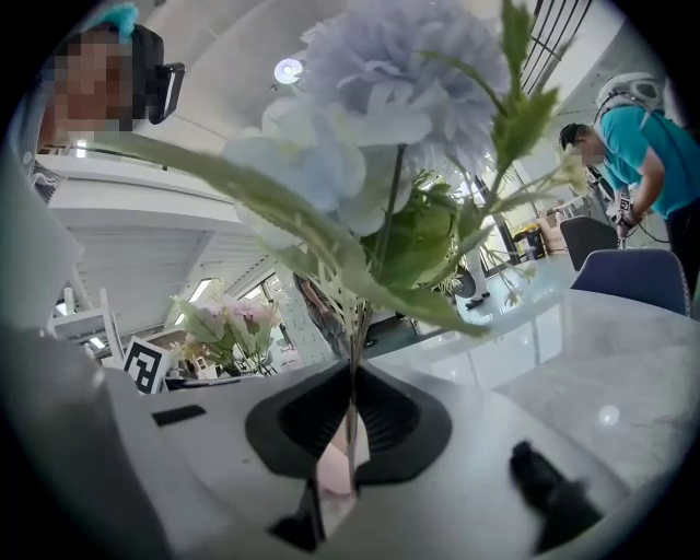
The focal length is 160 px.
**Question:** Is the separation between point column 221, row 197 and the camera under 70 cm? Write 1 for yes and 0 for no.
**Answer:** 0

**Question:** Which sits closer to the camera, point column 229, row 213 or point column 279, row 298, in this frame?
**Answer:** Closer: point column 229, row 213

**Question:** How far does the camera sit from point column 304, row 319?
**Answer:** The depth is 330 cm.

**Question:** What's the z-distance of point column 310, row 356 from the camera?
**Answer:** That's 342 cm.

